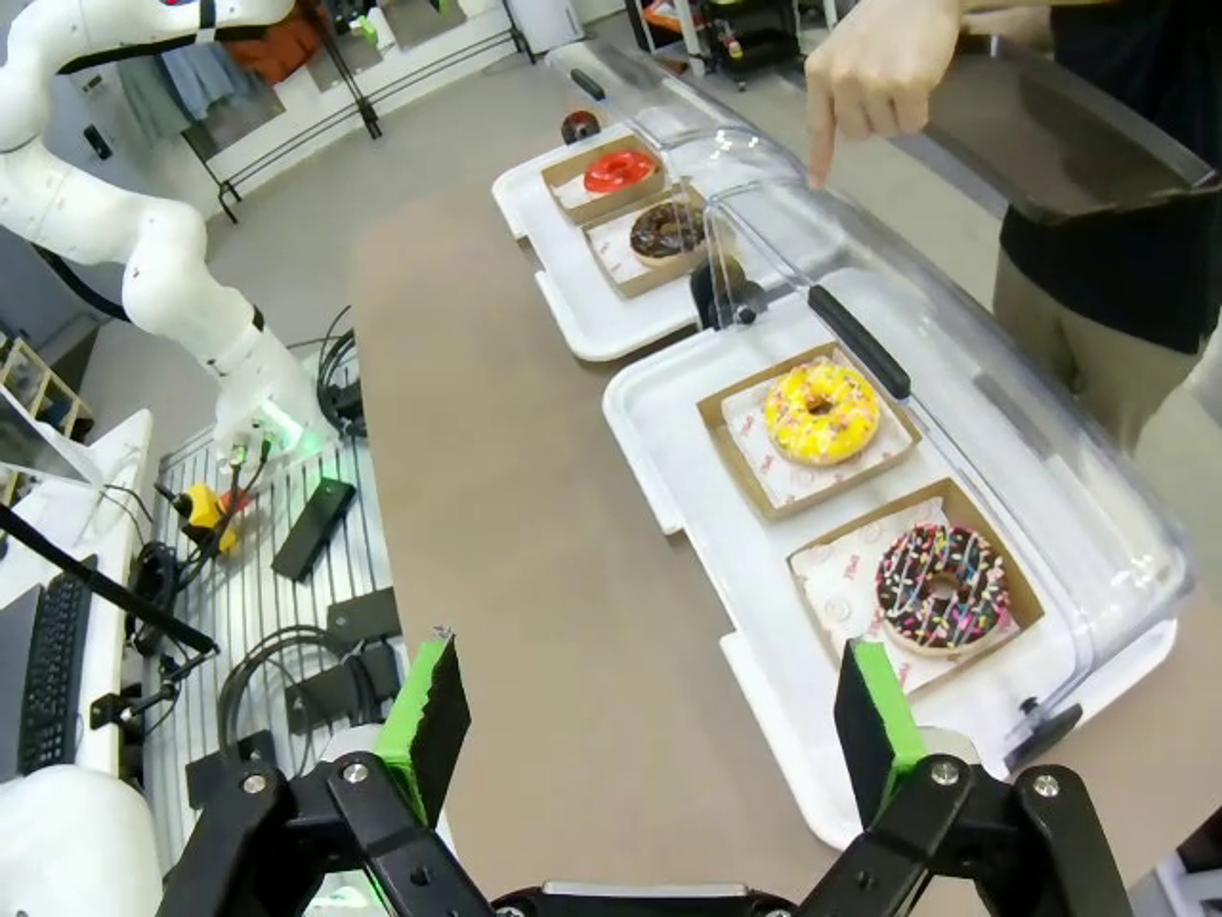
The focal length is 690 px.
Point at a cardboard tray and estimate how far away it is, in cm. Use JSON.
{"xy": [961, 514], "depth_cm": 46.0}
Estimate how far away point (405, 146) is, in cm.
327.2
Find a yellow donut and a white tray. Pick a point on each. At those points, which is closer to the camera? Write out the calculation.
Yellow donut: pixel (821, 409), depth ~ 56.5 cm
White tray: pixel (783, 663), depth ~ 46.2 cm
Comparison: 46.2 < 56.5
Closer: white tray
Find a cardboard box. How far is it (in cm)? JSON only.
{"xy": [711, 405], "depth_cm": 58.1}
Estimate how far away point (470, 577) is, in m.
0.59
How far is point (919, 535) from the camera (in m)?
0.45
